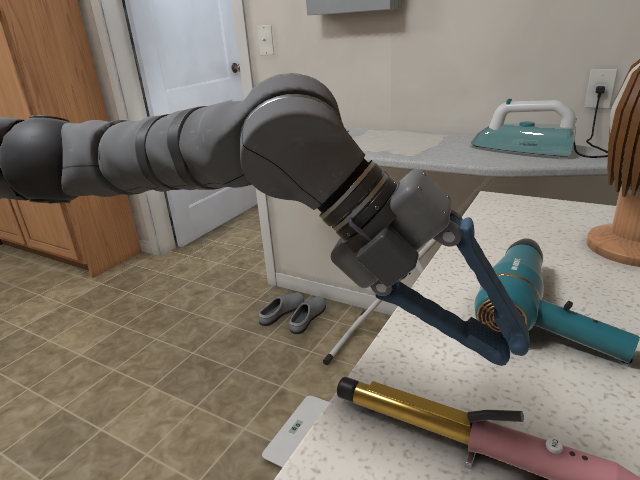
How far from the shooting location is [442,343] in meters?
0.631

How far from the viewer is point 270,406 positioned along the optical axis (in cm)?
170.1

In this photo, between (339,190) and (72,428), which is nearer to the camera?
(339,190)

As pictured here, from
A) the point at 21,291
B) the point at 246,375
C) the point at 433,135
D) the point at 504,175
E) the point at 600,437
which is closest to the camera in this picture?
the point at 600,437

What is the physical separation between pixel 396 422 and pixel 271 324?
1.683 meters

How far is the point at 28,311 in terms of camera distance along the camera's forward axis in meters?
2.401

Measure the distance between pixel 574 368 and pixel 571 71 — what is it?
46.90 inches

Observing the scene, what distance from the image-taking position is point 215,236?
310.4 cm

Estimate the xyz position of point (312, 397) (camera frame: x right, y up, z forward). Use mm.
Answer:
(-27, -574, 1695)

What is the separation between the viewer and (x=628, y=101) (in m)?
0.699

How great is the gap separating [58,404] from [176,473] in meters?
0.638

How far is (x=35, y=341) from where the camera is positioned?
215.9 cm

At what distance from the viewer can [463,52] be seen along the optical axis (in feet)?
5.136

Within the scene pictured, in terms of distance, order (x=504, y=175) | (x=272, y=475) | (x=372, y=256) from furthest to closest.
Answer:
(x=272, y=475) > (x=504, y=175) > (x=372, y=256)

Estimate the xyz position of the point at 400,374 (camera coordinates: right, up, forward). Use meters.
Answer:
(0.101, -0.168, 0.582)

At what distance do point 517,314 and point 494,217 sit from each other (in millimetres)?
652

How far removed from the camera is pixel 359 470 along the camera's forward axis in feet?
1.518

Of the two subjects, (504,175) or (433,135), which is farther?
(433,135)

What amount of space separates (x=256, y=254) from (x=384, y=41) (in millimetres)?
1529

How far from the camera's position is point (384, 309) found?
216.7 centimetres

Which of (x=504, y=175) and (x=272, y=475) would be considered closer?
(x=504, y=175)

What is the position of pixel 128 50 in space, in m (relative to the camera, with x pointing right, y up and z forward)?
(-1.014, 1.003, 2.460)

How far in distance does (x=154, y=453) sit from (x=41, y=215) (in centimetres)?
170.7
